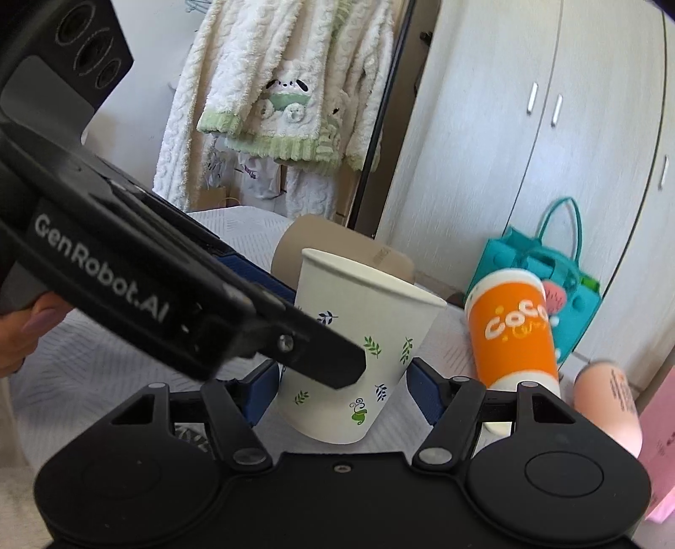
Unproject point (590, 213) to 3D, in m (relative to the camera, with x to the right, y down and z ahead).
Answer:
(0.656, -0.213, 0.609)

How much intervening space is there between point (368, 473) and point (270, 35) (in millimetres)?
740

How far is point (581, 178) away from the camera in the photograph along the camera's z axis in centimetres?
59.5

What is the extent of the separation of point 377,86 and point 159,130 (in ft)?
3.27

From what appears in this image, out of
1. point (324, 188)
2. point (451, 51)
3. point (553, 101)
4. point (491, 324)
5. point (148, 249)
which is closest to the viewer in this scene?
point (148, 249)

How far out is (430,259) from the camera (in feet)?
2.92

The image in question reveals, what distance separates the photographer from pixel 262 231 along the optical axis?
404mm

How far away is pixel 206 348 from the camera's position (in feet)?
0.19

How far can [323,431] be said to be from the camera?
4.95 inches

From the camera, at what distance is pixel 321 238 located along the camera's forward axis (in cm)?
24.5

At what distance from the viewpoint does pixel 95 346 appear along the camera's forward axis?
6.60 inches

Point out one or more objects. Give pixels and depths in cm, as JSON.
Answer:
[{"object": "fleece robe", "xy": [274, 92], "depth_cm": 59.0}]

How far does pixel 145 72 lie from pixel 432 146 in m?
1.21

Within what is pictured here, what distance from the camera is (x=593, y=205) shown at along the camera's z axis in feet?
1.96

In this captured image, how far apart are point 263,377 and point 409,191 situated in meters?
0.85

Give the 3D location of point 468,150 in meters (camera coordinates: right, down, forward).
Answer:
(0.346, -0.387, 0.736)

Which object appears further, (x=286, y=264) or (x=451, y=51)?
(x=451, y=51)

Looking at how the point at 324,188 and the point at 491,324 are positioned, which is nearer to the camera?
the point at 491,324
